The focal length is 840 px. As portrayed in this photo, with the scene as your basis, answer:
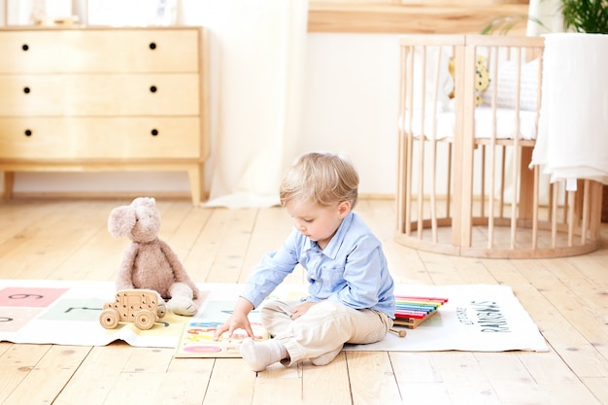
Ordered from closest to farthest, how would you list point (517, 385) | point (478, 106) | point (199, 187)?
1. point (517, 385)
2. point (478, 106)
3. point (199, 187)

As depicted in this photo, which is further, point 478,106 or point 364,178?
point 364,178

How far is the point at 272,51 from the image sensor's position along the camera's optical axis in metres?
3.82

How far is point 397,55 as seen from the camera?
391cm

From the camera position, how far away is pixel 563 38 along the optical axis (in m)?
2.55

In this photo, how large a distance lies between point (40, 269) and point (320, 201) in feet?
3.84

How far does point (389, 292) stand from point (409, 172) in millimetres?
1159

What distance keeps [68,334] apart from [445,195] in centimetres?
245

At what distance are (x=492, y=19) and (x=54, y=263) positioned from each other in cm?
225

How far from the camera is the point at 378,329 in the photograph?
1.83m

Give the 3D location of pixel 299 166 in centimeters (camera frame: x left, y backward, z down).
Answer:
(1, -175, -7)

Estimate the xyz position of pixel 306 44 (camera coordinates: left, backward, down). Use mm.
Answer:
(-11, -3842, -724)

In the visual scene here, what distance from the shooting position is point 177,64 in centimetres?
355

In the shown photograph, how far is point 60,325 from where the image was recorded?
1.95m

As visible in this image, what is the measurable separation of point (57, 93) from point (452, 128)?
1.75m

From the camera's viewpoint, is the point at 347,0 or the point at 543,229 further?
the point at 347,0

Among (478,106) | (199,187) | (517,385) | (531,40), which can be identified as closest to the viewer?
(517,385)

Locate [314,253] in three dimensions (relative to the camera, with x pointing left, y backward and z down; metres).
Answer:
(-0.02, -1.85, 0.11)

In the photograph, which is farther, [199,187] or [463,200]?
[199,187]

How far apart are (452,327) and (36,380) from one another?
3.03 feet

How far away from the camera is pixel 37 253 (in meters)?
2.77

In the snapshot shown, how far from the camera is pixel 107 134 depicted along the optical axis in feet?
11.8

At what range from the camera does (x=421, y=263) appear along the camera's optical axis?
8.73 feet
